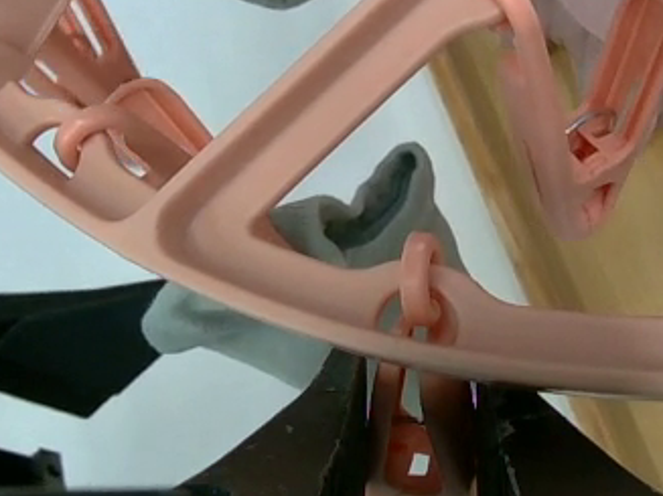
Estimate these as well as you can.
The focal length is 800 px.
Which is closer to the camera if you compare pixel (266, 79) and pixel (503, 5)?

Pixel (503, 5), I think.

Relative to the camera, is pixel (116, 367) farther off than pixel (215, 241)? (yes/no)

yes

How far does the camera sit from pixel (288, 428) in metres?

Estimated at 0.094 m.

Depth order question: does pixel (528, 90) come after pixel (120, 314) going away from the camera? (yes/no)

no

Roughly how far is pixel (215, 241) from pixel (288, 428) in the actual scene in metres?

Around 0.028 m.

